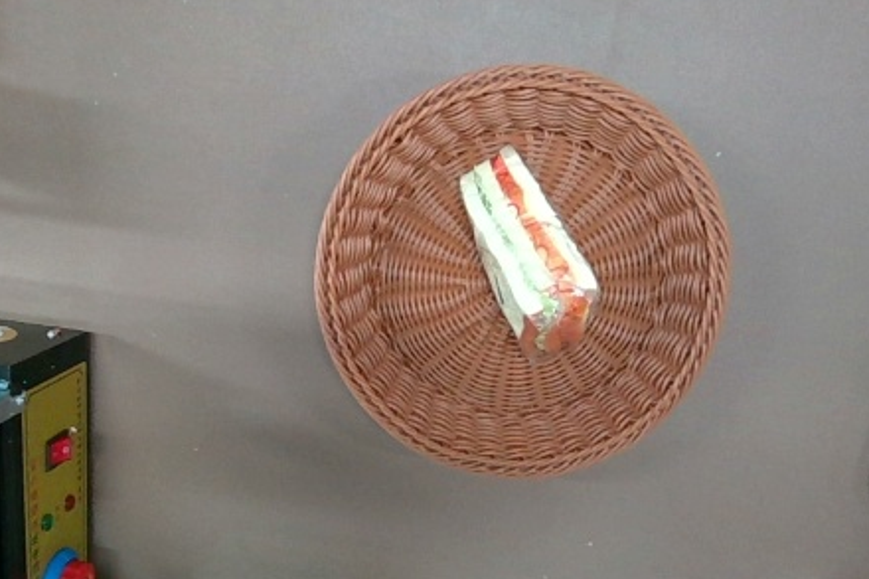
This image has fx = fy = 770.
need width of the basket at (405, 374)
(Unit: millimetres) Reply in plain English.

Side to side, the width of the basket at (405, 374) is about 293 mm.

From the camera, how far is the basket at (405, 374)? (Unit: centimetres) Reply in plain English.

The basket at (405, 374) lies at roughly 61.1 cm from the camera.

